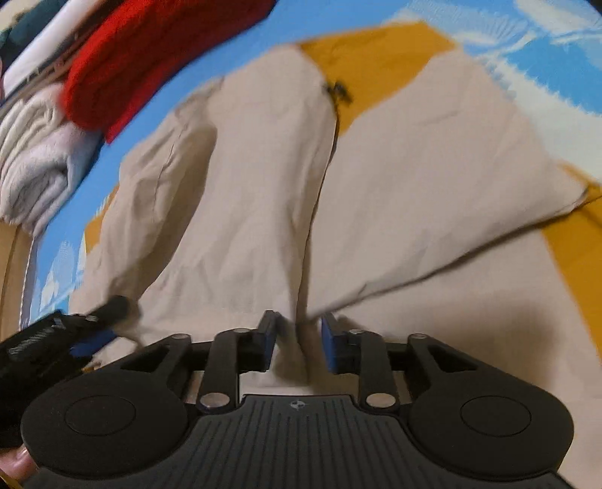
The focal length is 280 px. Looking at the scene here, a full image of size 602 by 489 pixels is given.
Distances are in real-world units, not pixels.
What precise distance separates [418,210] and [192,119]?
0.261 meters

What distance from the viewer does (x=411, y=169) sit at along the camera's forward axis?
0.173 metres

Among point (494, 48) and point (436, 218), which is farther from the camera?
point (494, 48)

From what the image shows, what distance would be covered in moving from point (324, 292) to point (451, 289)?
0.254 feet

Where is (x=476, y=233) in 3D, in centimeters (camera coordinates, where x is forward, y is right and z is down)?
(13.9, 10.2, -1.1)

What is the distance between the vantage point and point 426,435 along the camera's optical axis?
0.142ft

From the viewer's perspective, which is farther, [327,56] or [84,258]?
[84,258]

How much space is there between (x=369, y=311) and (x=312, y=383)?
0.179 ft

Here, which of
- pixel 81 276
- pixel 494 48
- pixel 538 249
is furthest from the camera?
pixel 81 276

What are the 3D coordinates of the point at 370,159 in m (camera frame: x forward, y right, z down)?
(0.190, 0.052, -0.067)

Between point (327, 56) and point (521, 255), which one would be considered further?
point (327, 56)

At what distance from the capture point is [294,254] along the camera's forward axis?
16.6 centimetres

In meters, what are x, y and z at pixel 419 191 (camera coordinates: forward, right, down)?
(0.165, 0.077, -0.039)

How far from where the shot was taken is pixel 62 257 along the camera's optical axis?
50.4cm

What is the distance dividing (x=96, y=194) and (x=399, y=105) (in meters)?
0.613

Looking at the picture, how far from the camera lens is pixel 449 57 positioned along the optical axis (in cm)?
17.5

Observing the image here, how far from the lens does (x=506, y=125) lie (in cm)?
13.9

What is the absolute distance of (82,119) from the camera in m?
0.489

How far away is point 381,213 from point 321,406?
14.0cm

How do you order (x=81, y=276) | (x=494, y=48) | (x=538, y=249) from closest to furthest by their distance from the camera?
1. (x=538, y=249)
2. (x=494, y=48)
3. (x=81, y=276)

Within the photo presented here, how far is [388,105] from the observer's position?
7.93 inches

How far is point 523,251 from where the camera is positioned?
13.5 centimetres

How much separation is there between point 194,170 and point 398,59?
0.789 ft
